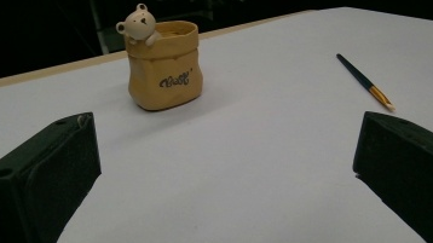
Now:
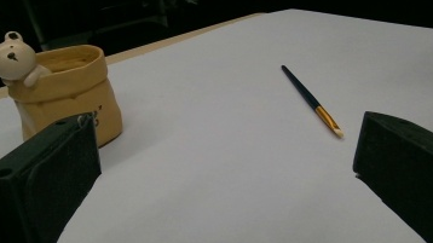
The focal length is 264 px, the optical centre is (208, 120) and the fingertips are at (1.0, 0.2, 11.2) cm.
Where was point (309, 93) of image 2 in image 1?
[363, 77]
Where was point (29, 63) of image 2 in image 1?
[151, 28]
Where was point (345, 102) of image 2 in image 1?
[397, 85]
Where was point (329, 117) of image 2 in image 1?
[382, 95]
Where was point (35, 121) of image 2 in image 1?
[145, 74]
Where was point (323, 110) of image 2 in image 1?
[376, 89]
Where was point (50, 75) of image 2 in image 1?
[163, 38]
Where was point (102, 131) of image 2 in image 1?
[189, 89]
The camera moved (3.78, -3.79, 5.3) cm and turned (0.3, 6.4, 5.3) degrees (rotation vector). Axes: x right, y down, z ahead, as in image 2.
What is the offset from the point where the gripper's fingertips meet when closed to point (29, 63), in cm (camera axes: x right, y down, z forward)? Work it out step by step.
Match in image 1: (151, 28)
Lens distortion: small
With the camera's turn undone = (151, 28) rotated by (-0.3, -6.4, -5.3) degrees = (111, 34)
Parallax in x = 111 - 29 = 82 px
Pixels from centre = 111 - 208 = -97 px
Depth = (focal length * move right - pixels from centre * move ahead) / parallax = (264 * 3.78 - (-97) * 5.3) / 82 = (997.92 - (-514.1)) / 82 = 1512.02 / 82 = 18.4 cm
Right of the camera: about -12.6 cm
Down from the camera: about -4.1 cm
Offset = (right, down, depth) - fingertips = (-12.6, -4.1, 18.4) - (1.0, 0.2, 11.2) = (-13.6, -4.3, 7.2) cm
Between the fingers? no
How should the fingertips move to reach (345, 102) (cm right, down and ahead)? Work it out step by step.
Match in image 1: (397, 85)
Lens distortion: small
With the camera's turn undone = (397, 85) rotated by (-0.3, -6.4, -5.3) degrees = (352, 74)
Parallax in y = 74 - 102 = -28 px
Pixels from centre = 74 - 120 = -46 px
Depth = (focal length * move down - pixels from centre * move ahead) / parallax = (264 * (-3.79) - (-46) * 5.3) / (-28) = (-1000.56 - (-243.8)) / (-28) = -756.76 / (-28) = 27.0 cm
Right of the camera: about 14.2 cm
Down from the camera: about -1.9 cm
Offset = (right, down, depth) - fingertips = (14.2, -1.9, 27.0) - (1.0, 0.2, 11.2) = (13.2, -2.1, 15.8) cm
Between the fingers? no
